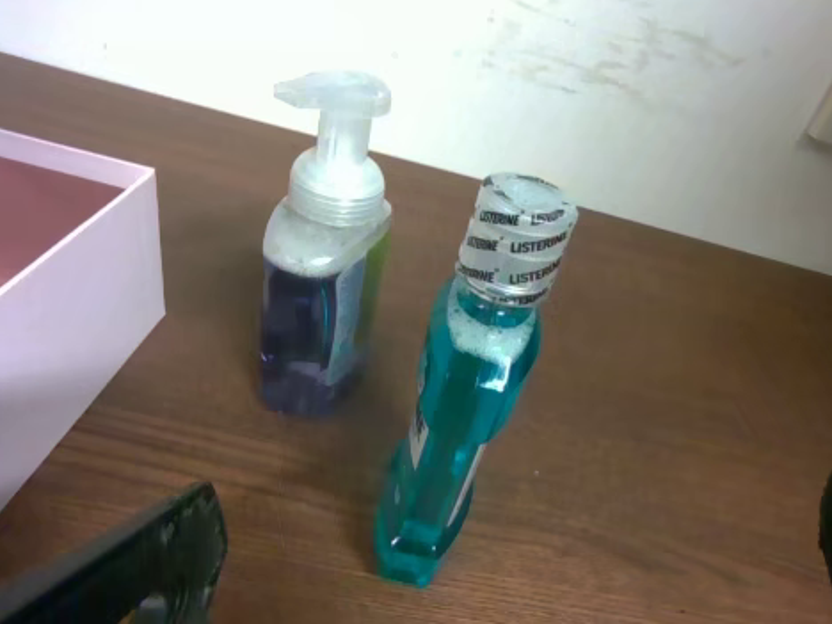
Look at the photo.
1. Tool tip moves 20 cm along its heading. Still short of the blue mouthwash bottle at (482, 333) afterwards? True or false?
False
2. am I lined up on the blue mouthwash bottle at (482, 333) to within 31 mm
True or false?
True
